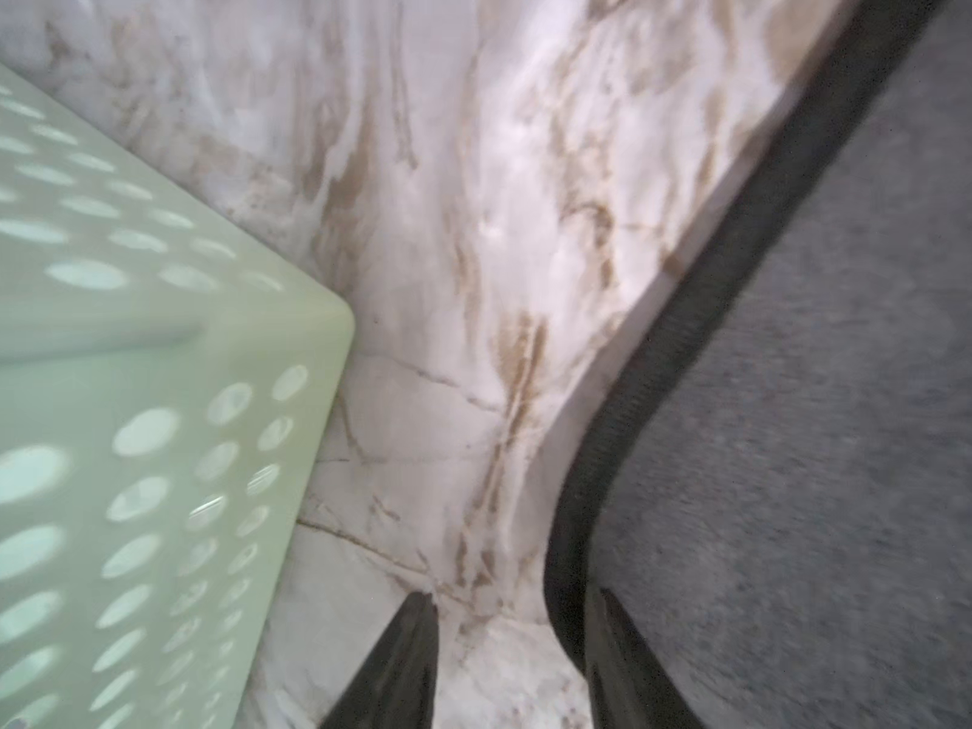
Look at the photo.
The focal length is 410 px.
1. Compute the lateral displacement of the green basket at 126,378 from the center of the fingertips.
Probably 0.057 metres left.
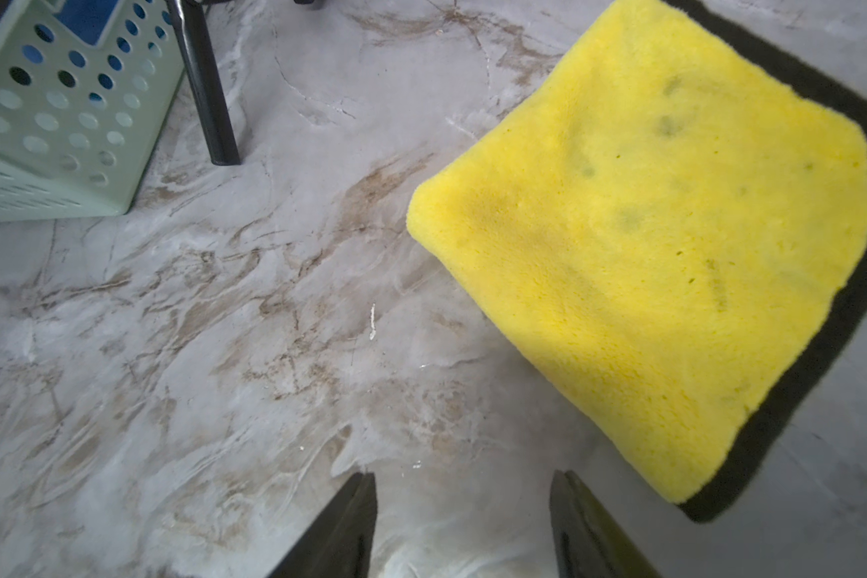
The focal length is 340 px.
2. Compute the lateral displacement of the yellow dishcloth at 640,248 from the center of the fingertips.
Probably 0.069 metres right.
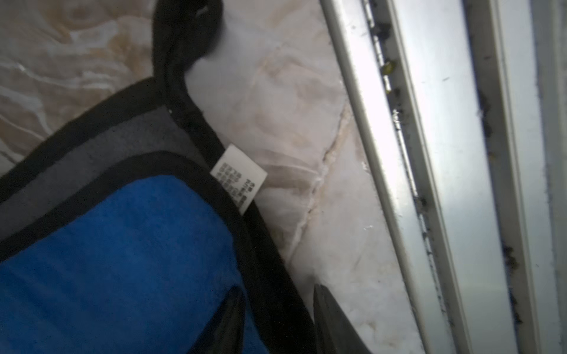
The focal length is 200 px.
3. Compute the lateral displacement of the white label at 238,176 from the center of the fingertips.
Probably 0.019 metres left.
